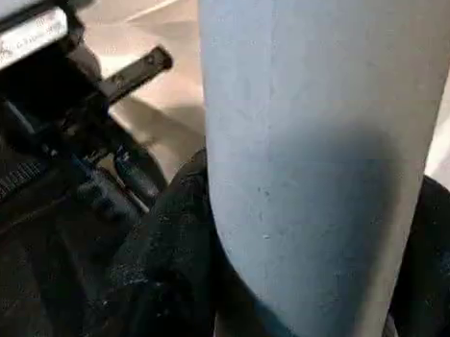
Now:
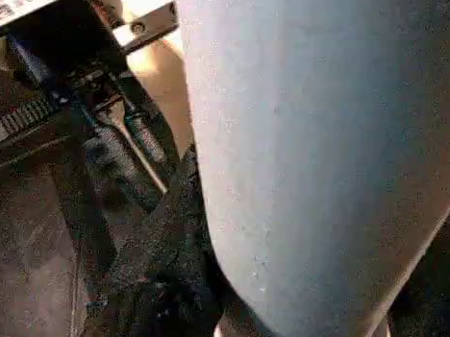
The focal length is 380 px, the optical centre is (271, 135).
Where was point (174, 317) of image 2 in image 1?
on the gripper
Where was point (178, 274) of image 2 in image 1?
on the gripper
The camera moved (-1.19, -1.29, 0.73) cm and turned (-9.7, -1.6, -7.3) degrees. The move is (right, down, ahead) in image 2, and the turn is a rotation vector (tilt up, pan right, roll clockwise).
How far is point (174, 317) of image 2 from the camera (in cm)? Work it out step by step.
Match in image 1: it moves with the camera, so can't triangulate
Depth ≈ 6.8 cm
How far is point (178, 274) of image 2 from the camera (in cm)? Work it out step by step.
Match in image 1: it moves with the camera, so can't triangulate
Depth ≈ 7.1 cm
